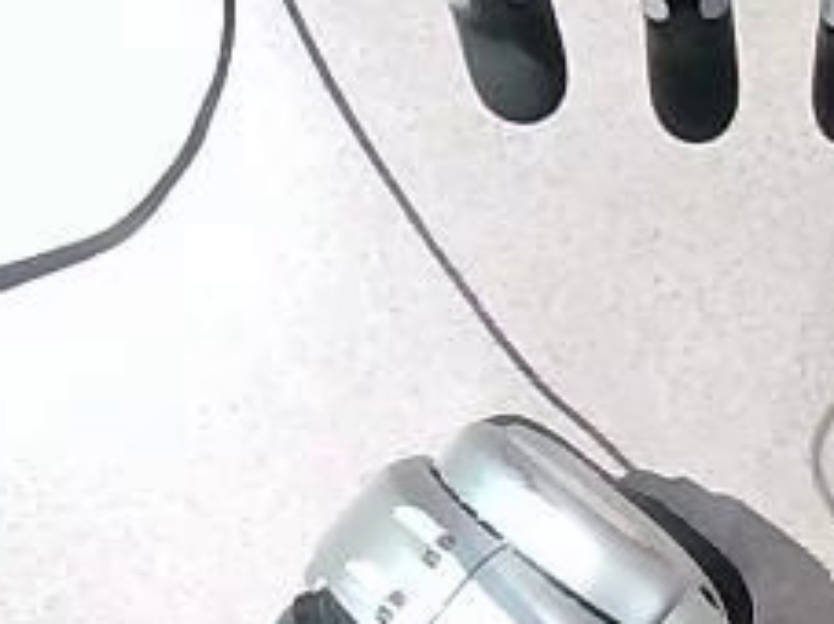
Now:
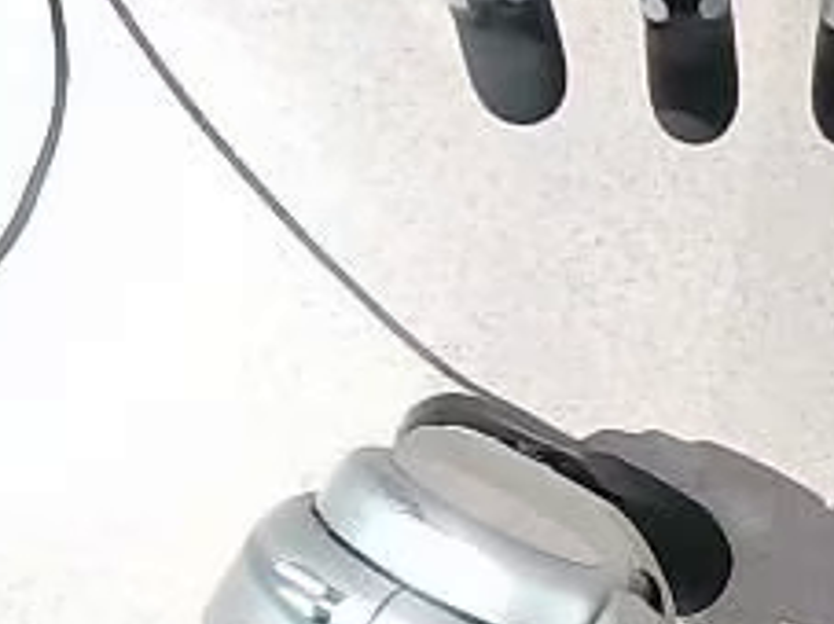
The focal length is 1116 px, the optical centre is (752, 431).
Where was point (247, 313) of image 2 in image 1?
[340, 310]
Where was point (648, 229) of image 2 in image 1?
[723, 291]
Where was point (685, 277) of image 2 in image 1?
[750, 341]
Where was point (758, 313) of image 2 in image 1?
[814, 387]
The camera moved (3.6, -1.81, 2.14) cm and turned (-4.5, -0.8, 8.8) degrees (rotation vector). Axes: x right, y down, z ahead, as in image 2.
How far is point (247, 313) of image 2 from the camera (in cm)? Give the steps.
Same point in image 1: (340, 310)
Lens distortion: small
With the camera's turn undone = (340, 310) rotated by (4.5, 0.8, -8.8) degrees = (333, 286)
Shift in x = 333 − 247 = 86 px
Pixels from centre = 333 − 752 = -419 px
Depth = (focal length × move right − pixels from centre × move ahead) ÷ shift = (1116 × 3.6 − (-419) × 2.14) ÷ 86 = (4017.6 − (-896.66)) ÷ 86 = 4914.26 ÷ 86 = 57.1 cm
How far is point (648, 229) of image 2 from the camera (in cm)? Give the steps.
Same point in image 1: (723, 291)
Lens distortion: small
With the camera's turn undone = (723, 291) rotated by (4.5, 0.8, -8.8) degrees = (710, 206)
Shift in x = 710 − 648 = 62 px
Pixels from centre = 710 − 752 = -42 px
Depth = (focal length × move right − pixels from centre × move ahead) ÷ shift = (1116 × 3.6 − (-42) × 2.14) ÷ 62 = (4017.6 − (-89.88)) ÷ 62 = 4107.48 ÷ 62 = 66.2 cm
